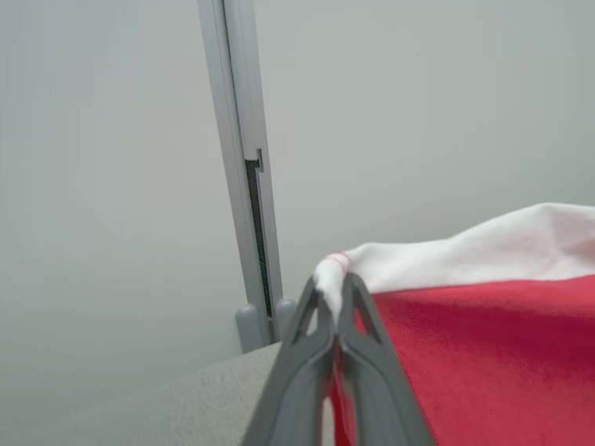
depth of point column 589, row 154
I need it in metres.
0.818m.

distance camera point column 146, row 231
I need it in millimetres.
Around 580mm.

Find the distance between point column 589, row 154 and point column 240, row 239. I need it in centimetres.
81.0cm or so.

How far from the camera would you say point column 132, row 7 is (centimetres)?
I'd say 49.5cm.

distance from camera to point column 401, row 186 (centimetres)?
It's 68.6cm away.

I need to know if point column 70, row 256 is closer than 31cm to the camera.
No.

